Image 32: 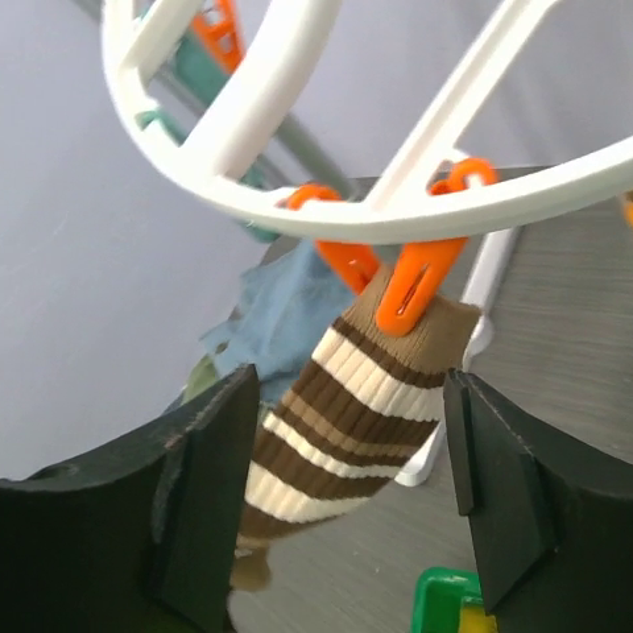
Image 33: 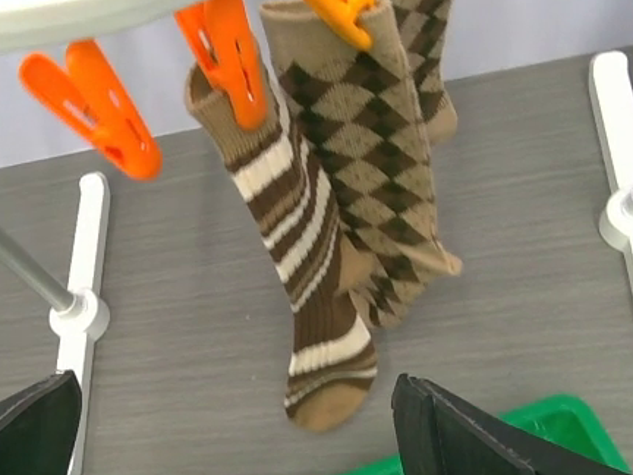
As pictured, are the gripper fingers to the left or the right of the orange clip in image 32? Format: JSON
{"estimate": "left"}
